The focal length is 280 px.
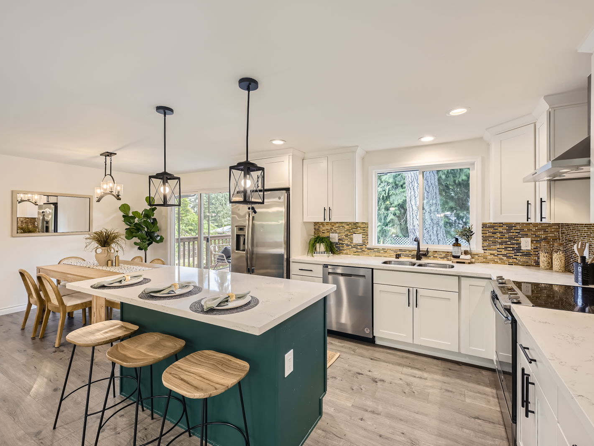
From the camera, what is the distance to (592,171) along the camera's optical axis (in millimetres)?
1400

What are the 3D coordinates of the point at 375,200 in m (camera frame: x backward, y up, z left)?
(-3.84, 0.31, -1.09)

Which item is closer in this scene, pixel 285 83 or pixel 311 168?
pixel 285 83

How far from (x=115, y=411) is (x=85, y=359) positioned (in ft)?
3.59

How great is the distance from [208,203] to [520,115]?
16.3 feet

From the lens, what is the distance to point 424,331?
2.87 meters

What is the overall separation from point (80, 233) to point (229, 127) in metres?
3.94

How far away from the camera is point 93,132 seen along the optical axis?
314cm

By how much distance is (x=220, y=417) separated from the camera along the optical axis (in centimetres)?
178

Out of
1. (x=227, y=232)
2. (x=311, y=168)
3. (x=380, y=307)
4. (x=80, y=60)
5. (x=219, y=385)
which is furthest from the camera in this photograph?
(x=227, y=232)

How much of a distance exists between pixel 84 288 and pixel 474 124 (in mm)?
3540

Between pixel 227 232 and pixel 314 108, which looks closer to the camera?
pixel 314 108

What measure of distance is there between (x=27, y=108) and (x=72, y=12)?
5.58ft

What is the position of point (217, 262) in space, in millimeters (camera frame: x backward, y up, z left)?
(-5603, -770, 1526)

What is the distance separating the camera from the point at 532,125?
2.36m

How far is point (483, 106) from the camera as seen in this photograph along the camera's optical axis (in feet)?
7.43

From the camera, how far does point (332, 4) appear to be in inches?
48.9

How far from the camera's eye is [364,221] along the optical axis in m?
3.85

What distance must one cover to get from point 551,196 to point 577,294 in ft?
2.80

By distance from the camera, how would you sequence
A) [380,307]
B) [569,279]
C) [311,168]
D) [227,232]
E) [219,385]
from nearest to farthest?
[219,385]
[569,279]
[380,307]
[311,168]
[227,232]

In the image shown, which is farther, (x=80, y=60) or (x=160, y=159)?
(x=160, y=159)

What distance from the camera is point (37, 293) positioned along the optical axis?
3.61 m

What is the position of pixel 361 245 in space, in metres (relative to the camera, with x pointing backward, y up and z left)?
(-3.89, -0.31, -0.91)
